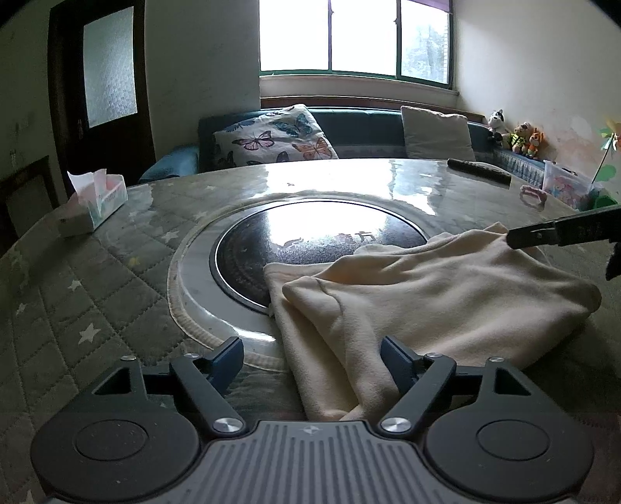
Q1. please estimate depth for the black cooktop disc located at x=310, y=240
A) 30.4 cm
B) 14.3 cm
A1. A

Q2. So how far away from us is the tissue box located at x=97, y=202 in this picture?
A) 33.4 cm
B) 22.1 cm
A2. A

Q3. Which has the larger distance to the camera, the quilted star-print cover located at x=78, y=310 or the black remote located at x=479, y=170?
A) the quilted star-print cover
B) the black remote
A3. B

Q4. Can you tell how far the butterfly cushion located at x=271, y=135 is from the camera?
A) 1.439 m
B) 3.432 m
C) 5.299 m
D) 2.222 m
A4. A

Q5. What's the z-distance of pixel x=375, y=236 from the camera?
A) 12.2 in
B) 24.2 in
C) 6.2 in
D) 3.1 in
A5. A

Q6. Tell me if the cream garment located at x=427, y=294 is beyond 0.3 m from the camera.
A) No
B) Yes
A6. A

